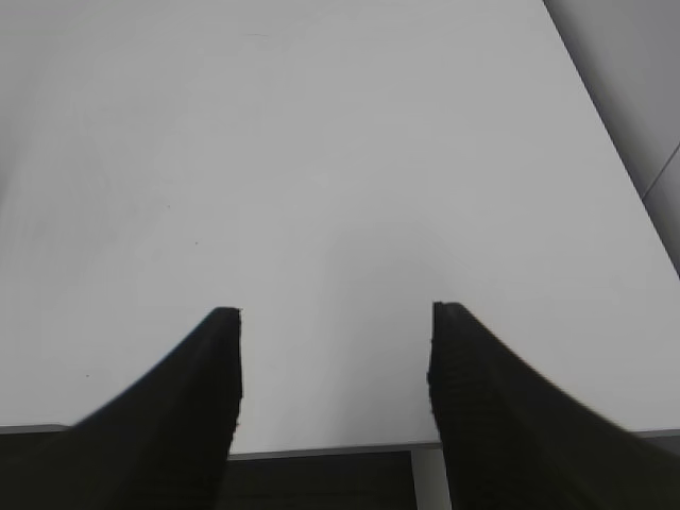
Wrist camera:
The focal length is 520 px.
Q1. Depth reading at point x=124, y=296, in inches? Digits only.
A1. 15.3

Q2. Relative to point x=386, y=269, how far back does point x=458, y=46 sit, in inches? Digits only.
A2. 5.8

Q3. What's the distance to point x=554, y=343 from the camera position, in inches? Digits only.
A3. 14.2

